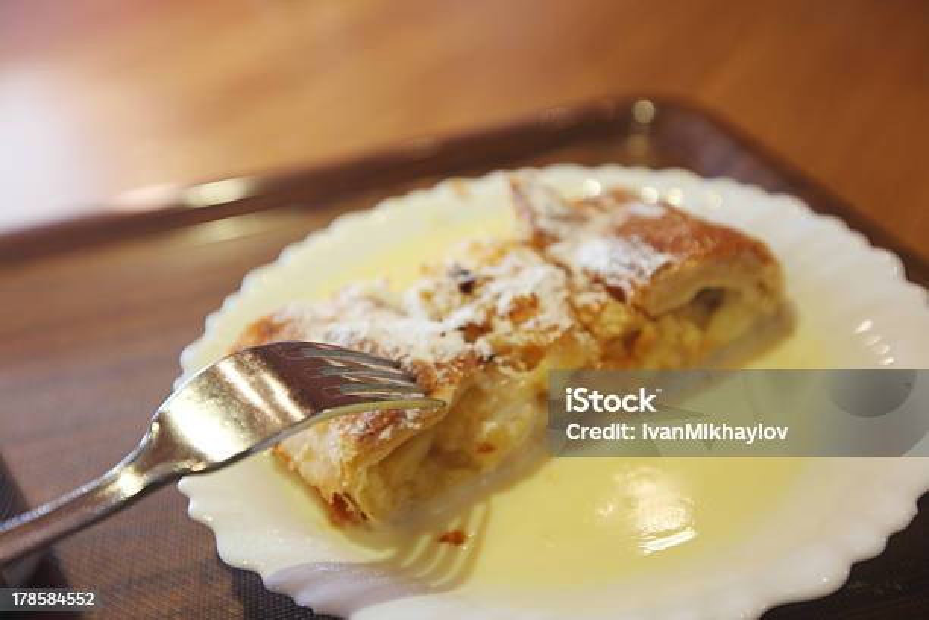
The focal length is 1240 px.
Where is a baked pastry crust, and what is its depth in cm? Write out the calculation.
Pixel: (521, 335)
Endpoints: (280, 449), (744, 234)
Size in pixels = √((744 - 280)² + (449 - 234)²) = 511 px
Actual size ≈ 12.5 cm
Distance from the camera = focal length × actual size / size in pixels = 1240 × 12.5 / 511 = 30.3 cm
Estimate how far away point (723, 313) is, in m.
0.32
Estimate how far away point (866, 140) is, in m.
0.39
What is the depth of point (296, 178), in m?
0.40
